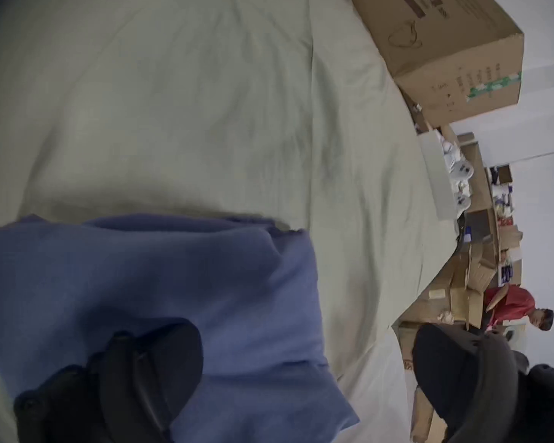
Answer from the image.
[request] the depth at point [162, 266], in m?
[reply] 0.098 m.
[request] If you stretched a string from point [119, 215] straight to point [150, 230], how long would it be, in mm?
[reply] 28 mm.
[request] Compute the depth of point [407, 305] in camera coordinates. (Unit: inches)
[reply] 12.1 in.
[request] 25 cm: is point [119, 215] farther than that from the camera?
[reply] No.
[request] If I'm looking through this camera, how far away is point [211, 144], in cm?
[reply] 14.9 cm.
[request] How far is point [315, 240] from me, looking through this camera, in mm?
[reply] 194 mm.
